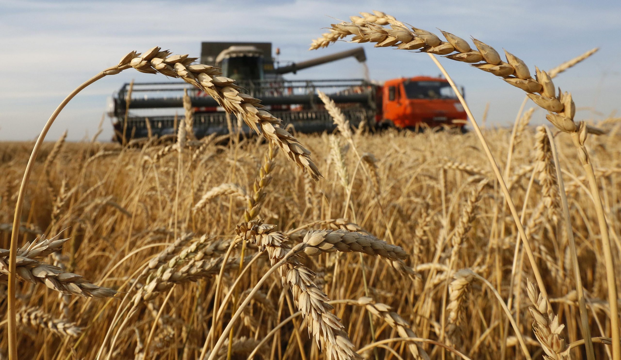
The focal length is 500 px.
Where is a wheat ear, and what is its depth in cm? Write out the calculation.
Location: (48, 322)
Opposite edges: (17, 312), (81, 332)
Size in pixels = √((81 − 17)² + (332 − 312)²) = 67 px
Physical size ≈ 6.5 cm
Depth = focal length × physical size ÷ size in pixels = 500 × 6.5 ÷ 67 = 48.5 cm
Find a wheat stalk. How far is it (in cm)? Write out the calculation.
Location: (547, 173)
Opposite edges: (539, 126), (554, 222)
Size in pixels = √((554 − 539)² + (222 − 126)²) = 97 px
Physical size ≈ 8.4 cm
Depth = focal length × physical size ÷ size in pixels = 500 × 8.4 ÷ 97 = 43.3 cm
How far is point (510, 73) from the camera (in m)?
0.290
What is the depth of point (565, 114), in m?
0.287
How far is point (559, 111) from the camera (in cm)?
29.0
